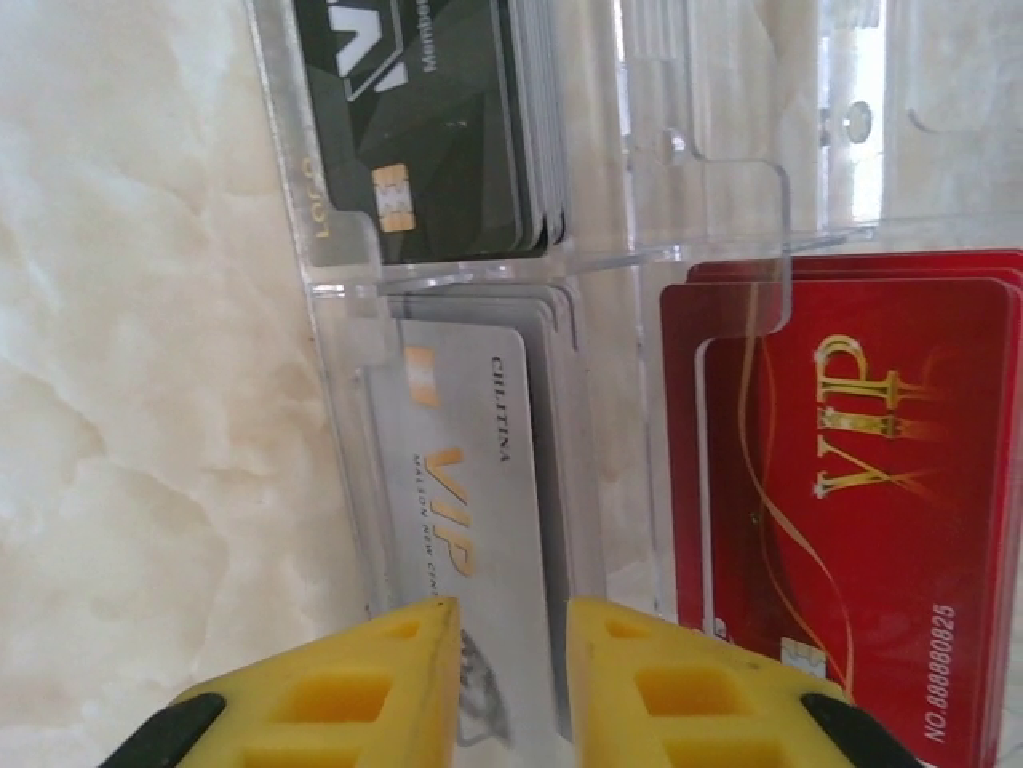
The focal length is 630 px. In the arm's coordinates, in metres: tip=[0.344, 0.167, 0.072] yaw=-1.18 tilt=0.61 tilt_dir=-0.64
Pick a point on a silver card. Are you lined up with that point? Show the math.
Silver card: pixel (464, 527)
Spot straight below the gripper: (409, 538)
Offset right in the picture ~ 0.006 m
Offset up in the picture ~ 0.005 m
Picture right, in the arm's axes = (cos(yaw), sin(yaw)) = (cos(-1.18), sin(-1.18)) = (0.381, -0.925)
Picture up, in the arm's axes = (-sin(yaw), cos(yaw)) = (0.925, 0.381)
Move = offset right * picture right + offset up * picture up = 0.006 * (0.381, -0.925) + 0.005 * (0.925, 0.381) = (0.007, -0.004) m
Goal = tip + move = (0.344, 0.167) + (0.007, -0.004) = (0.351, 0.163) m
Distance to move = sqrt(0.007**2 + (-0.004)**2) = 0.008 m
Lined up (within 0.02 m)? 0.008 < 0.02, so yes
